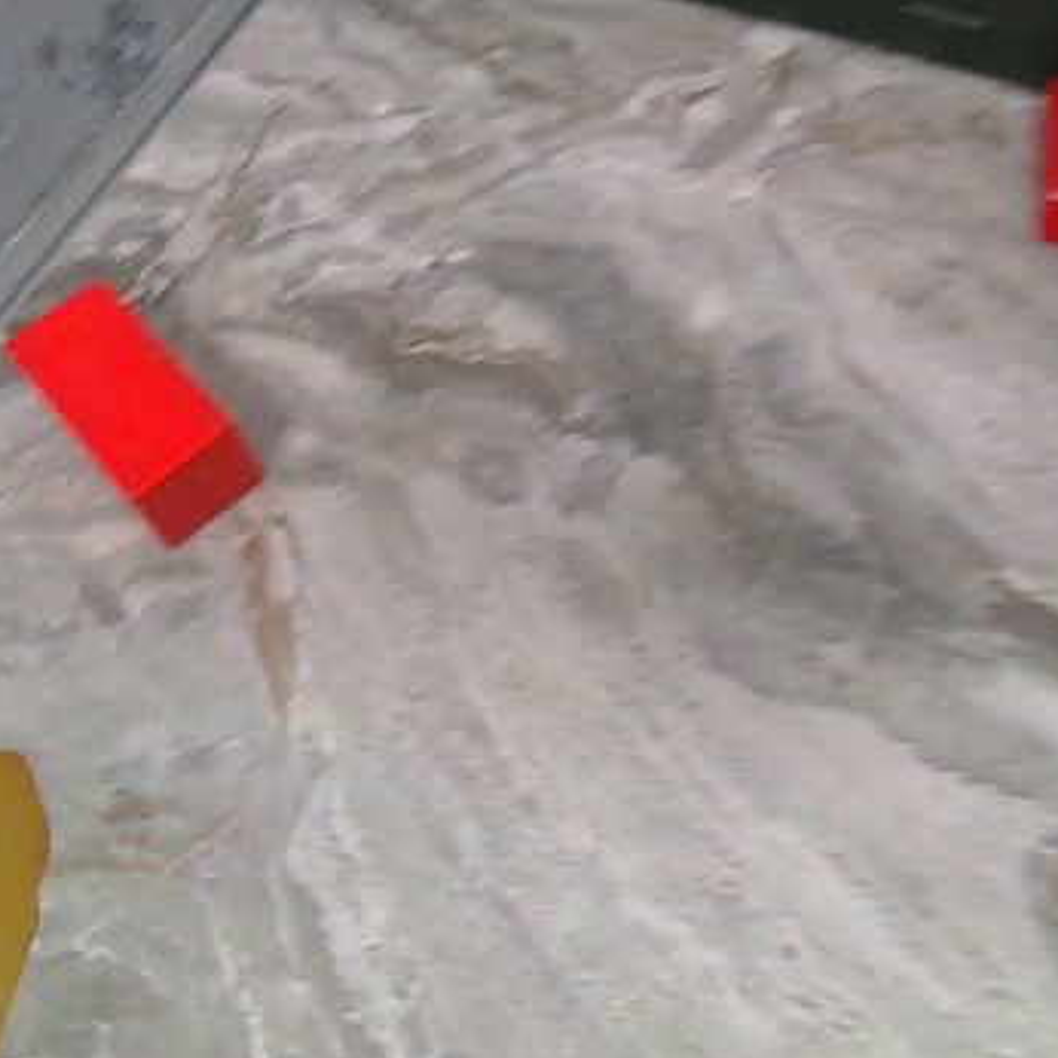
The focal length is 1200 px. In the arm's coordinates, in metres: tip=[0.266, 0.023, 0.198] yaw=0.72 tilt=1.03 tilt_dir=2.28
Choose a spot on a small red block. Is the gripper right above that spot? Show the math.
Small red block: at (160, 438)
Where the gripper would land: (620, 1026)
Offset right in the image: about -0.108 m
Offset up in the image: about 0.119 m
Image right, in the arm's axes = (cos(yaw), sin(yaw)) = (cos(0.72), sin(0.72)) = (0.752, 0.659)
Image up, in the arm's axes = (-sin(yaw), cos(yaw)) = (-0.659, 0.752)
Move = offset right * image right + offset up * image up = -0.108 * (0.752, 0.659) + 0.119 * (-0.659, 0.752) = (-0.160, 0.018) m
New position = tip + move = (0.266, 0.023) + (-0.160, 0.018) = (0.106, 0.041) m
Length of the move = sqrt((-0.160)^2 + 0.018^2) = 0.161 m
Lined up (within 0.02 m)? 0.161 >= 0.02, so no
